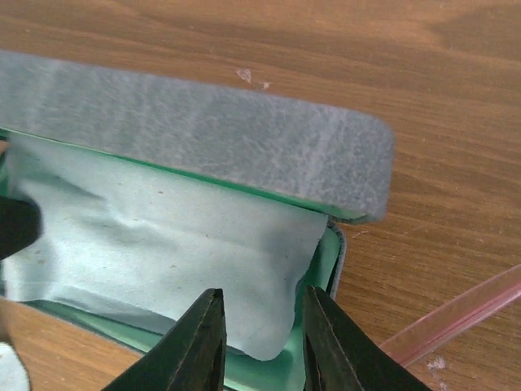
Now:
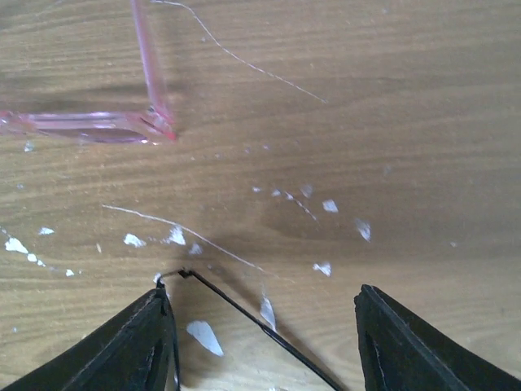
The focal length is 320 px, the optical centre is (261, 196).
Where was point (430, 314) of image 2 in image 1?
out of view
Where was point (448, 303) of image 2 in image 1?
out of view
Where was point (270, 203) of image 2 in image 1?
out of view
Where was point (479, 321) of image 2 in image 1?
out of view
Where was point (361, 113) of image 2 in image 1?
out of view
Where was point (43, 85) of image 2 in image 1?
out of view
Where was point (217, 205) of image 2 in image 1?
out of view
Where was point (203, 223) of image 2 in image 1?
out of view
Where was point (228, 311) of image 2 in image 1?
out of view
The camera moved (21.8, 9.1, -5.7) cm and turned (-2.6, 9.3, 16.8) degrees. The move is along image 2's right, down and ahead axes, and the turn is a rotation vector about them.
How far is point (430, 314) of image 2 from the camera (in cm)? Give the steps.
Same point in image 1: out of view, so can't triangulate
Depth by eye ≈ 15.3 cm
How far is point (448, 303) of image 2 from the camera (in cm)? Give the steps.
Same point in image 1: out of view, so can't triangulate
Depth by eye ≈ 15.3 cm
